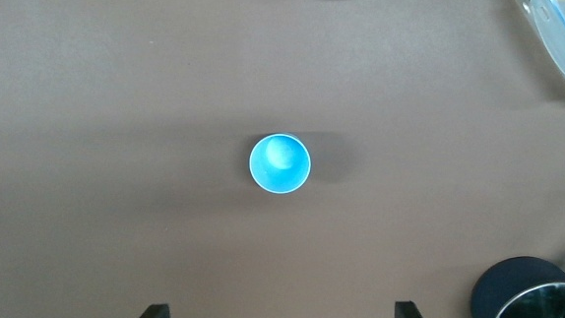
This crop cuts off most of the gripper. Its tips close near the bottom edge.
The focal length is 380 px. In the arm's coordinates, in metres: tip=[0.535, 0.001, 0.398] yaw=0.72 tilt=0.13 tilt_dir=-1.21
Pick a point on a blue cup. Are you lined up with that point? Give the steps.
Blue cup: at (280, 158)
Going straight down, the gripper lands at: (311, 145)
Error right in the image ≈ -0.046 m
Error up in the image ≈ -0.017 m
Image right, in the arm's axes = (cos(yaw), sin(yaw)) = (cos(0.72), sin(0.72)) = (0.752, 0.659)
Image up, in the arm's axes = (-sin(yaw), cos(yaw)) = (-0.659, 0.752)
Move = error right * image right + error up * image up = -0.046 * (0.752, 0.659) + (-0.017) * (-0.659, 0.752) = (-0.023, -0.043) m
Goal = tip + move = (0.535, 0.001) + (-0.023, -0.043) = (0.512, -0.042) m
Distance to move = sqrt((-0.023)^2 + (-0.043)^2) = 0.049 m
Lined up (within 0.02 m)? 0.049 >= 0.02, so no
